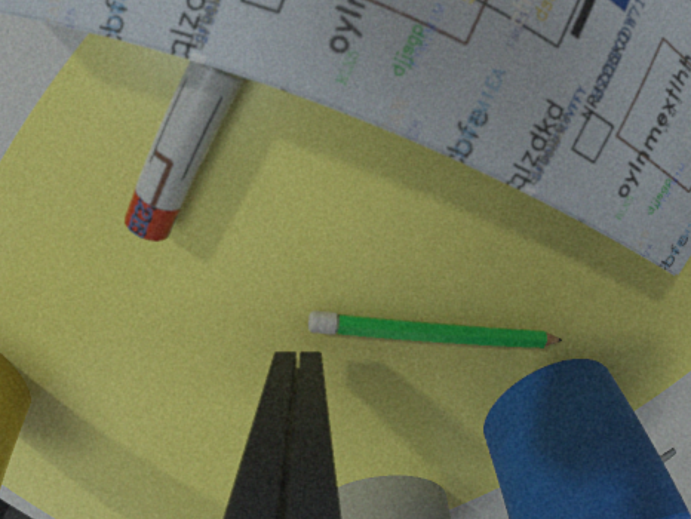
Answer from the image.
### I'd like to know how much farther the spot at column 684, row 482 is than the spot at column 209, row 178 from where the camera is. Roughly is fine.
0.13 m

### Camera-wise, the battery @ column 180, row 149 or the pencil @ column 427, row 331, which is closer?
The battery

### Let me know the depth of the cylinder @ column 579, row 479. Roughly is fine.
0.12 m

### At what distance from the camera does the spot at column 478, row 347 appear? Roughly is fine.
0.15 m

